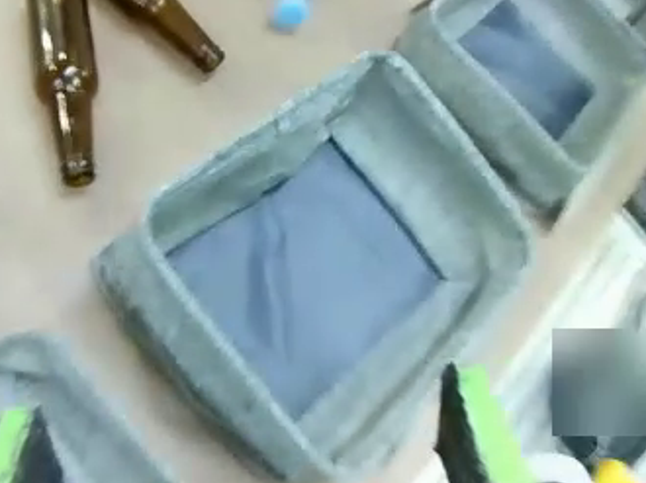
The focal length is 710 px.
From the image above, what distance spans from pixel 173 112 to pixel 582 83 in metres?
0.519

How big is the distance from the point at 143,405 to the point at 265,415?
0.110 meters

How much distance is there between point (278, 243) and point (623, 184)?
18.44 inches

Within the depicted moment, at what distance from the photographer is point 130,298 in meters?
0.450

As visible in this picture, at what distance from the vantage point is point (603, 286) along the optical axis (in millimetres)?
921

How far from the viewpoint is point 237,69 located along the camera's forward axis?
0.631 metres

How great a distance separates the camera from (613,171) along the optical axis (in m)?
0.804

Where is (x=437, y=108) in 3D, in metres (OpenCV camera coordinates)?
(0.096, -0.108, 0.574)

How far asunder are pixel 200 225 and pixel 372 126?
186 mm

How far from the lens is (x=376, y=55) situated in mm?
556

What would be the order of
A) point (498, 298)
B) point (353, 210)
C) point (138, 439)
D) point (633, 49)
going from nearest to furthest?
1. point (138, 439)
2. point (498, 298)
3. point (353, 210)
4. point (633, 49)

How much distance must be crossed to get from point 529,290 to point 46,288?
440mm

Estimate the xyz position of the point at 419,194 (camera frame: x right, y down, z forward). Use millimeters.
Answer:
(86, -41, 624)

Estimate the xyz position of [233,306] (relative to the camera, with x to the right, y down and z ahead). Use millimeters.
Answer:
(-66, 49, 532)

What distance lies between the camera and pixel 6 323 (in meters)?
0.462

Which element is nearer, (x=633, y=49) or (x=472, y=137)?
(x=472, y=137)

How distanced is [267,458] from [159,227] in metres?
0.172

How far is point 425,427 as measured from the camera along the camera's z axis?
22.32 inches

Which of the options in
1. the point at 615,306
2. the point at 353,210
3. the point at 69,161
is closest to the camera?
the point at 69,161

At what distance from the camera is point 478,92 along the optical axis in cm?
64.9

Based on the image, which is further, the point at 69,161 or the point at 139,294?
the point at 69,161

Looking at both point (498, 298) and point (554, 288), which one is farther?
point (554, 288)

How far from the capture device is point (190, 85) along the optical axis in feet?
1.984
